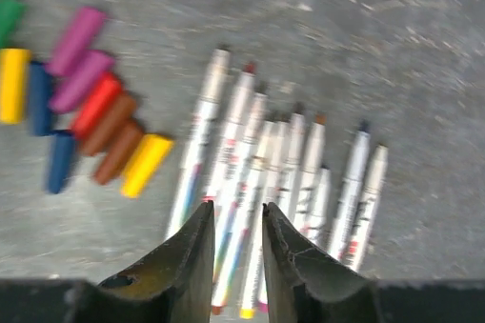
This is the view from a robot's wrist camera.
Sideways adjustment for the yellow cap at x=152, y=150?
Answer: From here, 5cm to the left.
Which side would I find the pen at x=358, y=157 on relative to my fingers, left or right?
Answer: Right, as far as I can tell.
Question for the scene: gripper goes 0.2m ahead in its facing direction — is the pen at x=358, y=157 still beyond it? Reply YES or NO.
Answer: NO.
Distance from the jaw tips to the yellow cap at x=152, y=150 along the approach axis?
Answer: Approximately 6cm.
